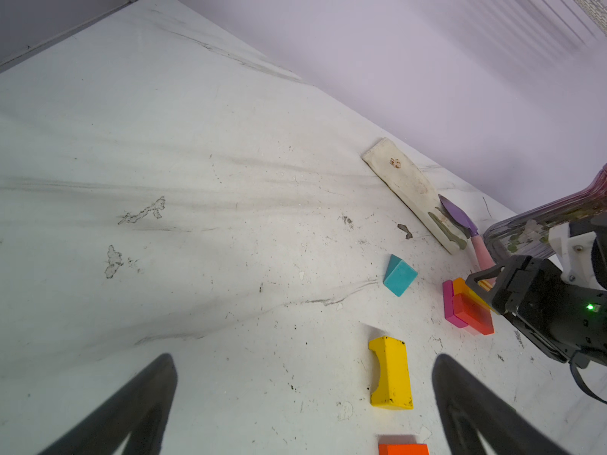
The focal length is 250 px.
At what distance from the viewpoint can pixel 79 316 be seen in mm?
192

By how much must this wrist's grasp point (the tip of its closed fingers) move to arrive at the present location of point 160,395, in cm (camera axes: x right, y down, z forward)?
(-4.8, 0.2, -0.8)

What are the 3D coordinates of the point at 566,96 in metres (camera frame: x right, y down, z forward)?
(0.549, -0.256, 0.522)

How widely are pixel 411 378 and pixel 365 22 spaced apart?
1.814ft

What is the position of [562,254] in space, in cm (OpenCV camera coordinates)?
(29.1, 2.8, 28.3)

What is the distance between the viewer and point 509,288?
28.0cm

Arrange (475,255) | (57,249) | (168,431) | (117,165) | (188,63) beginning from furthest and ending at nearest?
(475,255) → (188,63) → (117,165) → (57,249) → (168,431)

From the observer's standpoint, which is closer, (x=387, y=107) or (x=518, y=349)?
(x=518, y=349)

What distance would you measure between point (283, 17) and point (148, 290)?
509 millimetres

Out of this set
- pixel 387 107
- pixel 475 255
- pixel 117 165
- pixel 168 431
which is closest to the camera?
pixel 168 431

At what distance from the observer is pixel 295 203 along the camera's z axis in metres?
0.348

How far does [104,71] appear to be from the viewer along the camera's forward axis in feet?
1.032

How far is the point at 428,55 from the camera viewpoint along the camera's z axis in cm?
50.0

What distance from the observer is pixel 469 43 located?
0.480 meters

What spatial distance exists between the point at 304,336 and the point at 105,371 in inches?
6.33

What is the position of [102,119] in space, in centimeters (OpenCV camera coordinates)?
(-21.8, -11.0, 28.1)

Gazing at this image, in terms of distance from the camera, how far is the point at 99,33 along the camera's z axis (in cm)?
34.2

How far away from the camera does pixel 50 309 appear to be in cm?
18.7

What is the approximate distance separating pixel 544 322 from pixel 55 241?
0.455m

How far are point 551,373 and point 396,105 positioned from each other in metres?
0.546

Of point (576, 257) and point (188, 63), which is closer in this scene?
point (576, 257)

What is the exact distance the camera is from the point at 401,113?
22.95 inches

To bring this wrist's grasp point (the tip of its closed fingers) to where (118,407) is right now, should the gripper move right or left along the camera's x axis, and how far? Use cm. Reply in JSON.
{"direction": "left", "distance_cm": 5.0}

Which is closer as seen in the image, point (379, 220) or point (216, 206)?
point (216, 206)

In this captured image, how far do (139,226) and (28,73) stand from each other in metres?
0.202

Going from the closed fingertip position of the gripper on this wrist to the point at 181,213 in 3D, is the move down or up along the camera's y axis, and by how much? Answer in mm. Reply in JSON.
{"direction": "up", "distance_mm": 64}

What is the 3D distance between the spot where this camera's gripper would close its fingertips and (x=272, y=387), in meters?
0.157
